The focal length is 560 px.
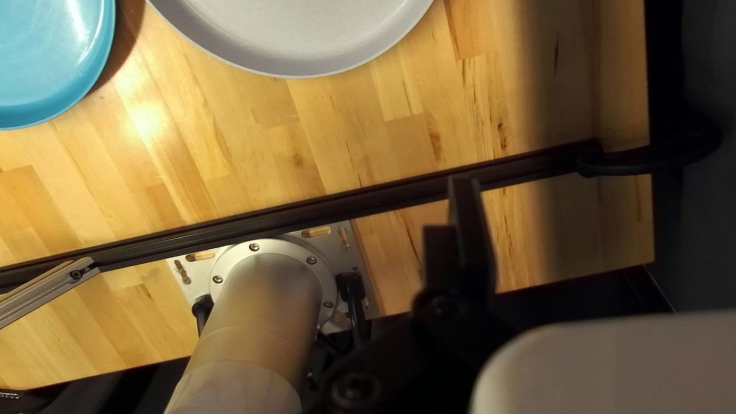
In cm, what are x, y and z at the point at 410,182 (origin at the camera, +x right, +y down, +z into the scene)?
(4.0, -2.2, 51.4)

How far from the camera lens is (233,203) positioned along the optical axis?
535mm

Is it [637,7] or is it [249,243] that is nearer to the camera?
[637,7]

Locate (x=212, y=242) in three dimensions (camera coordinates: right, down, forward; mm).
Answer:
(-147, 34, 543)

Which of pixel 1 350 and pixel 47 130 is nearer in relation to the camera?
pixel 47 130

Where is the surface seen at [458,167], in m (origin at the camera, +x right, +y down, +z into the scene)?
(0.083, -0.036, 0.505)

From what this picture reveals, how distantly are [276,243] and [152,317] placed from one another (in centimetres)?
17.5

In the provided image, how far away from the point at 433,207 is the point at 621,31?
0.716ft

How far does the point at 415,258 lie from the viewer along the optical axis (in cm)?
55.6

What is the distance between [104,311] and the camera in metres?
0.61

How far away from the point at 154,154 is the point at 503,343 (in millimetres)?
481

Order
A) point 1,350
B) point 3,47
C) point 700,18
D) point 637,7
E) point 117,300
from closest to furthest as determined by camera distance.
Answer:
point 637,7, point 3,47, point 700,18, point 117,300, point 1,350

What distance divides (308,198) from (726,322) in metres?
0.47

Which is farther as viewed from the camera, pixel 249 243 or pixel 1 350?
pixel 1 350

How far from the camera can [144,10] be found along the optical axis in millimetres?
451

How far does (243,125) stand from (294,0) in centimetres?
11.9

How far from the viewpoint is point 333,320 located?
58.7cm

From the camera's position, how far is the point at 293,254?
0.54 metres

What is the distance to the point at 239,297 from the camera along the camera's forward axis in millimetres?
481

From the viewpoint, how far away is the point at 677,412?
0.207 feet

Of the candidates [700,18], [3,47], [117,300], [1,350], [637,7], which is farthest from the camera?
[1,350]

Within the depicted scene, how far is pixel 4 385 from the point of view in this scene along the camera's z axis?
2.184ft

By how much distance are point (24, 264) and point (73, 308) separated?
0.07 metres
